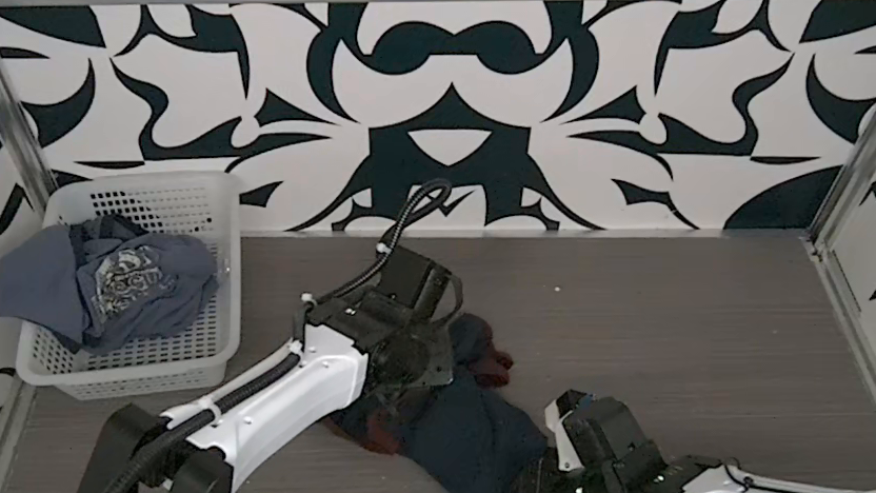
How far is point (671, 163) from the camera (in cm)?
119.6
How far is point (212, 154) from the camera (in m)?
1.178
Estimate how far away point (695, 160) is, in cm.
119.2
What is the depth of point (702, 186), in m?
1.216
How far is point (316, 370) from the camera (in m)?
0.616
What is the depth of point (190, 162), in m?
1.181
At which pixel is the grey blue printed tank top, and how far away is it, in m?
(67, 279), 1.030 m
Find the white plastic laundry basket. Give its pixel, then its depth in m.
(204, 209), 1.202 m
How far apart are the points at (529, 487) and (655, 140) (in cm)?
58.5
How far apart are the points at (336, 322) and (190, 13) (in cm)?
54.7
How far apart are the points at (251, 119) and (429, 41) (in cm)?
27.7
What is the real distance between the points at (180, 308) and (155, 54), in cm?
33.4
